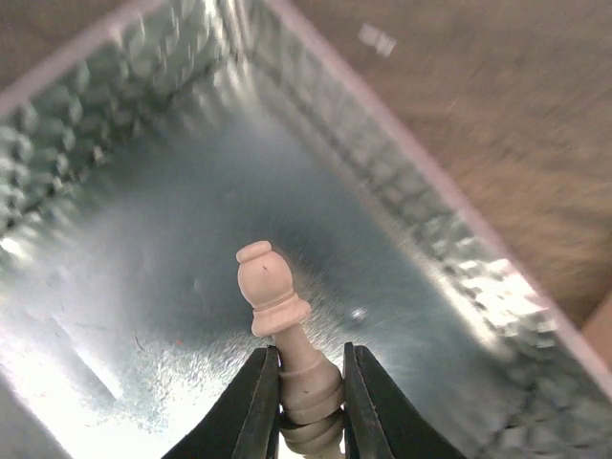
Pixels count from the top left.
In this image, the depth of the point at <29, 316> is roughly 13.0 centimeters.
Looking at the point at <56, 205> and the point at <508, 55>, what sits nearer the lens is the point at <56, 205>.
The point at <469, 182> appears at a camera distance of 14.7 centimeters.
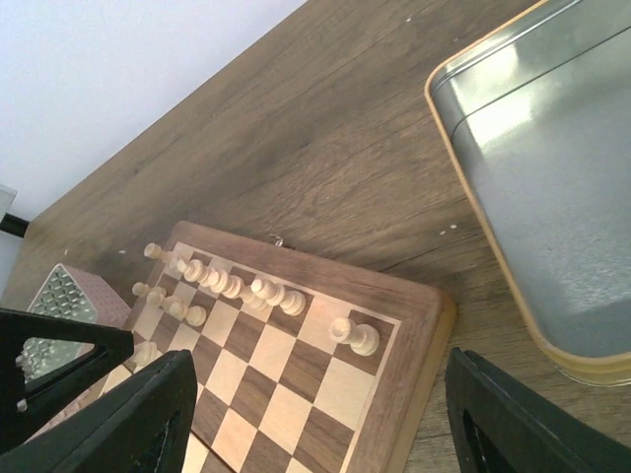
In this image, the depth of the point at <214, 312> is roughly 30.6 centimeters.
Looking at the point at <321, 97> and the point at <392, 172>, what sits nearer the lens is the point at <392, 172>.
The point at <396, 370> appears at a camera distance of 20.3 centimeters.
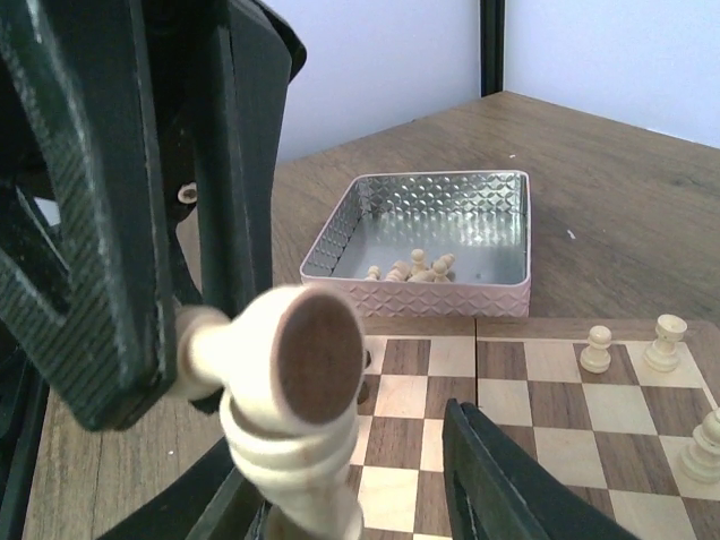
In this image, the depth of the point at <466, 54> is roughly 77.3 centimeters.
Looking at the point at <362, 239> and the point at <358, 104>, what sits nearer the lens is the point at <362, 239>.
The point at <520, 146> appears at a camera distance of 57.3 centimeters.
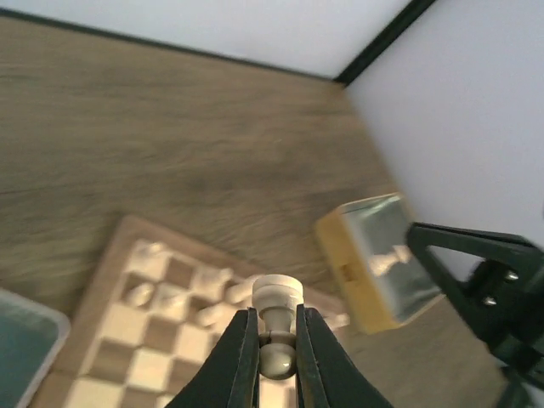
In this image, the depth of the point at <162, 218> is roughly 37.2 centimeters.
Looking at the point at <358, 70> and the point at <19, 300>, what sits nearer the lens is the point at <19, 300>.
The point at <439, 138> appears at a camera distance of 71.2 centimeters.
